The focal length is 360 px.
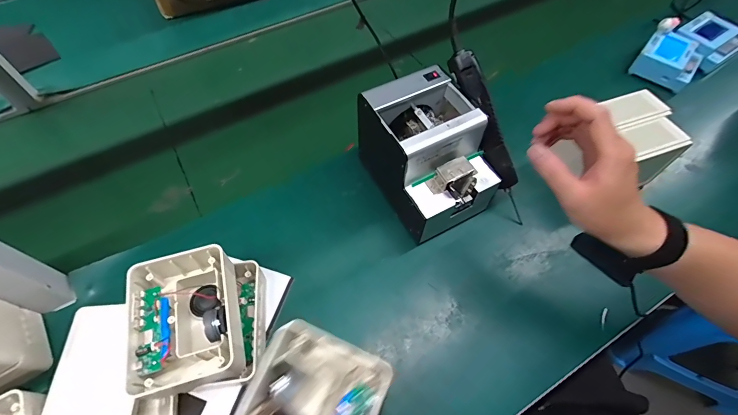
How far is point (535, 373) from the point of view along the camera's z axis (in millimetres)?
449

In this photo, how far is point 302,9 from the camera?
0.836 metres

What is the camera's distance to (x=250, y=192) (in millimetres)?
587

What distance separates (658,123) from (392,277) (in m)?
0.420

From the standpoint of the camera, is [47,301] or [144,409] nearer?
[144,409]

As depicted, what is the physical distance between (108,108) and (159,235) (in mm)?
338

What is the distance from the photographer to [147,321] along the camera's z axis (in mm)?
396

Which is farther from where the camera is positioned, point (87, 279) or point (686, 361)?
point (686, 361)

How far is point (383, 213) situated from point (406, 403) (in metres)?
0.252

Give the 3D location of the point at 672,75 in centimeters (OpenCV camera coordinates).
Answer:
(54.1, -23.5, 64.3)

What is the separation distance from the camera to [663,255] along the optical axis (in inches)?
13.49

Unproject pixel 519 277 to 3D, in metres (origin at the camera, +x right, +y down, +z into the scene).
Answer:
(0.216, 0.100, 0.517)

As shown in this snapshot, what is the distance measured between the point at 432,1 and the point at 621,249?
68.4 centimetres

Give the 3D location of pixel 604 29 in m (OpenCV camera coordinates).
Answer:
(0.497, -0.374, 0.760)

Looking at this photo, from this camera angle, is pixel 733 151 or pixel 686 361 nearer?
pixel 733 151

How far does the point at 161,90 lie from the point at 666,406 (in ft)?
4.982

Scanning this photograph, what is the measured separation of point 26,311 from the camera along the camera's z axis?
0.444 meters

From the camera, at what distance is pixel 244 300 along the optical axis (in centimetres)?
44.9

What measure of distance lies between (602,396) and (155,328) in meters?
0.593

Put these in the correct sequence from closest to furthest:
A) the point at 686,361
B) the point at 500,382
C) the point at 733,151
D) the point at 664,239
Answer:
1. the point at 664,239
2. the point at 500,382
3. the point at 733,151
4. the point at 686,361

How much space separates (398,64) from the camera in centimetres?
75.5

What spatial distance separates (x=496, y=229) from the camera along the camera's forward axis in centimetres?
57.3

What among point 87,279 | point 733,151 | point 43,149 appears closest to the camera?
point 87,279
